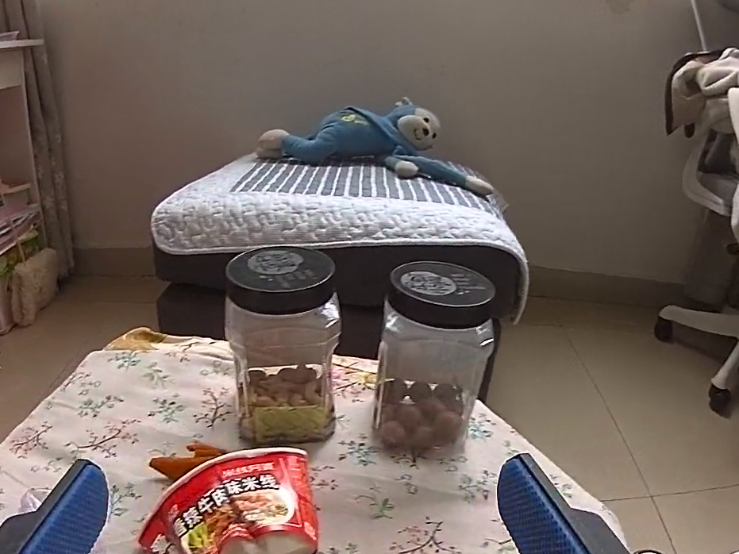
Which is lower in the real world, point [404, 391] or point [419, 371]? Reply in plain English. It's point [404, 391].
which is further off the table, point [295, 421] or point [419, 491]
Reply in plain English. It's point [295, 421].
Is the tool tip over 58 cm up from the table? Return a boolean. False.
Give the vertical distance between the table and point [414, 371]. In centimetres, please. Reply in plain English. Its height is 9.1 cm.
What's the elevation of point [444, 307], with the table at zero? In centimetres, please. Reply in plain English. Its height is 14.9 cm.
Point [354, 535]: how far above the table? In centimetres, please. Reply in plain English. It's 0.0 cm up.
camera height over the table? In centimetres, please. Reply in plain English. It's 32.9 cm up.
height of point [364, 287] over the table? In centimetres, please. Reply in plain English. Its height is 1.8 cm.
